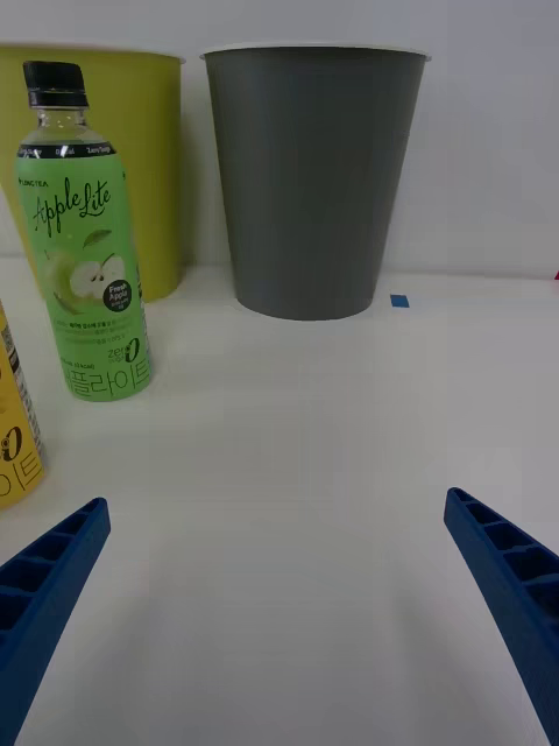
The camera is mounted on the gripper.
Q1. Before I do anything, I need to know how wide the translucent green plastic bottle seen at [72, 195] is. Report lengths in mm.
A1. 59

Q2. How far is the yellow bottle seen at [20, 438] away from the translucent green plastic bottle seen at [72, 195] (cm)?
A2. 13.9

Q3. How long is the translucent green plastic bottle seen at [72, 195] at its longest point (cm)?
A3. 20.5

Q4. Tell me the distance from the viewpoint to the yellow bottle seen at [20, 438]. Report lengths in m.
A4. 0.236

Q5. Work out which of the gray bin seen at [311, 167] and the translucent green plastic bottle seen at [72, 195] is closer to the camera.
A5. translucent green plastic bottle

